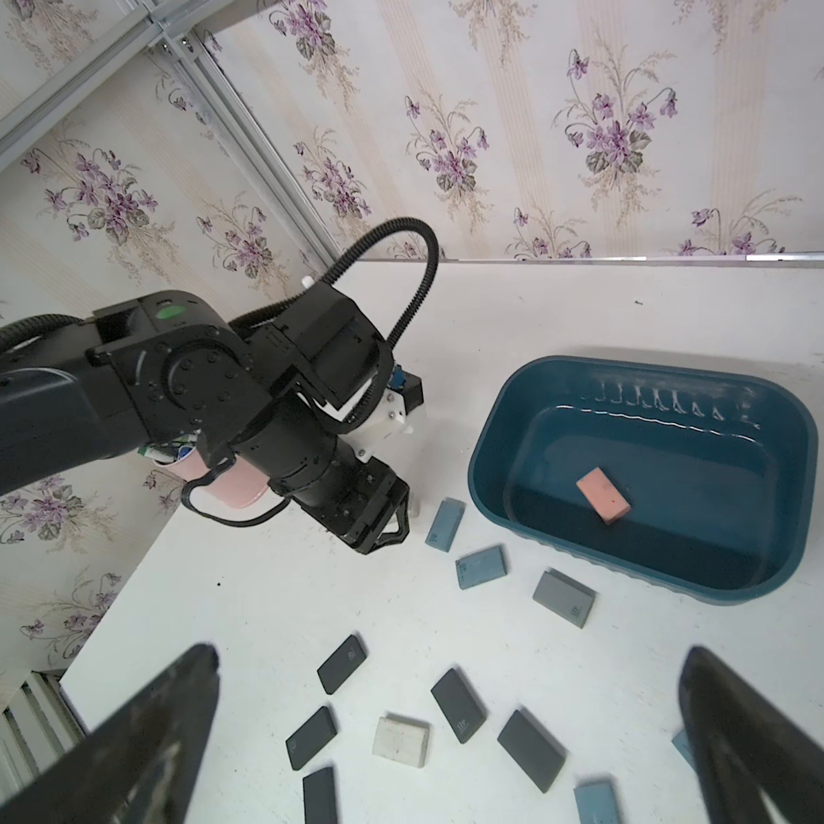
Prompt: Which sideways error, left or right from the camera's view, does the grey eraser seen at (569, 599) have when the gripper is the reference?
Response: right

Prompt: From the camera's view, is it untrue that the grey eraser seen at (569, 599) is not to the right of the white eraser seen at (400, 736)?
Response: yes

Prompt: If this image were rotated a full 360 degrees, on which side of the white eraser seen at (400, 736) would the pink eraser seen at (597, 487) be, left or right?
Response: right

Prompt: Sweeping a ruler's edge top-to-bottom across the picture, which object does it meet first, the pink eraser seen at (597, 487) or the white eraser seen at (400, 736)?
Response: the pink eraser

